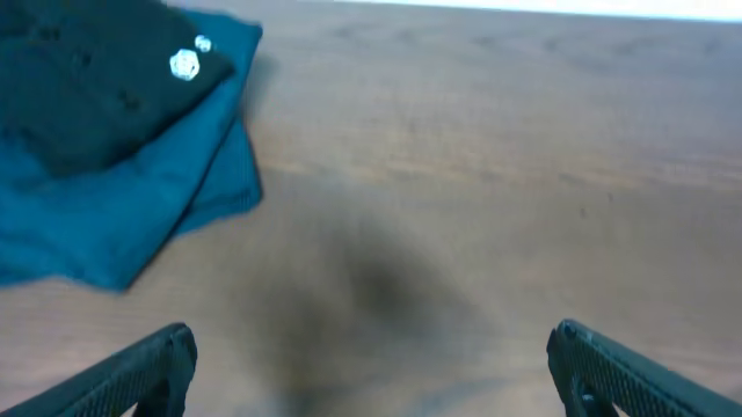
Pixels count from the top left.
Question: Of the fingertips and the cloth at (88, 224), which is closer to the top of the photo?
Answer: The cloth at (88, 224) is closer to the top edge than the fingertips.

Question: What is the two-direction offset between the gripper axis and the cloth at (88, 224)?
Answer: Move 20.1 cm to the left and 5.3 cm down.

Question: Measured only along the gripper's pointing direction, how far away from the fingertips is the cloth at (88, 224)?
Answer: Around 15.9 cm to go.

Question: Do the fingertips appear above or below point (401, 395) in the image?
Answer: In the image, the fingertips are above point (401, 395).

